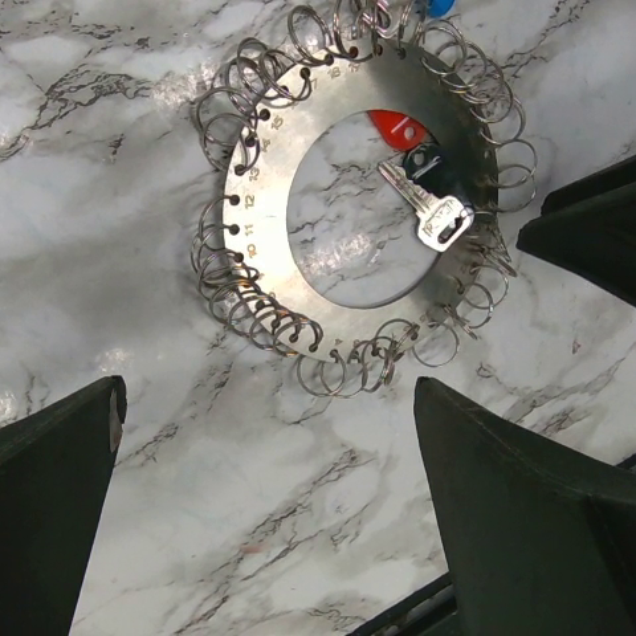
To measure how far the silver key located at (x=443, y=217) is from the gripper, holding the tape's zero end at the silver key located at (x=443, y=217), which way would the tape run as seen from the camera, right or left?
left
From the camera's perspective, if the gripper moves sideways to knock the silver key located at (x=443, y=217) aside, is the gripper side closest to the silver key located at (x=443, y=217) its right or left?
right
